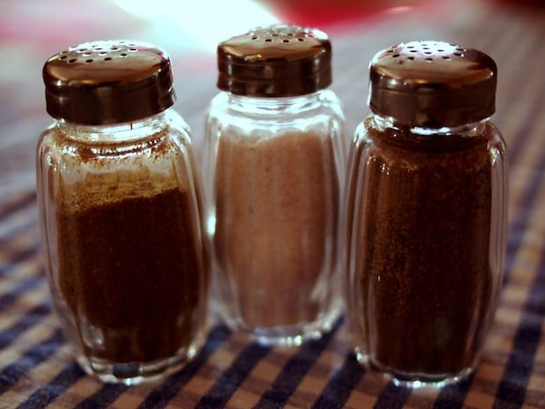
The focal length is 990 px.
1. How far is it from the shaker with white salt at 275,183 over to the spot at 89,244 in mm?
61 millimeters
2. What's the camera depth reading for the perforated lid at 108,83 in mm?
273 millimeters
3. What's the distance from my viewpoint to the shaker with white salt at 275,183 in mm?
310 millimeters
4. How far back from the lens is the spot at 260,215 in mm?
316 millimeters
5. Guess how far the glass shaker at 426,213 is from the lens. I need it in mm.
282 millimeters
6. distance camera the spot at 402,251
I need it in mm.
290 millimeters
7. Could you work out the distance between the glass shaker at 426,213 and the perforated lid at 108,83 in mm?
96 millimeters
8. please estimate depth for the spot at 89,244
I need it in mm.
293 millimeters
